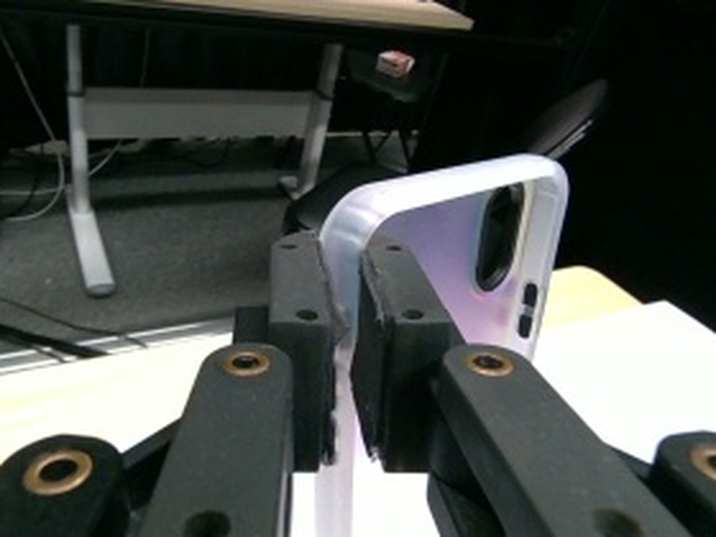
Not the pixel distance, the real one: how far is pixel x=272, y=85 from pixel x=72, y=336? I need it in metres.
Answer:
~1.143 metres
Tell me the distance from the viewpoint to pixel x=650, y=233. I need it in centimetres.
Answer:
~133.7 centimetres
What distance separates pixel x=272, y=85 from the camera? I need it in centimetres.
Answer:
~196.0 centimetres
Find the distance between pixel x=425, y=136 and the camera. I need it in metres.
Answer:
~1.610 metres
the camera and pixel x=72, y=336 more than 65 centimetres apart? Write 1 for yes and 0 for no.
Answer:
1
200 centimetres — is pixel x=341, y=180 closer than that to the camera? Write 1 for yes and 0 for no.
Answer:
1
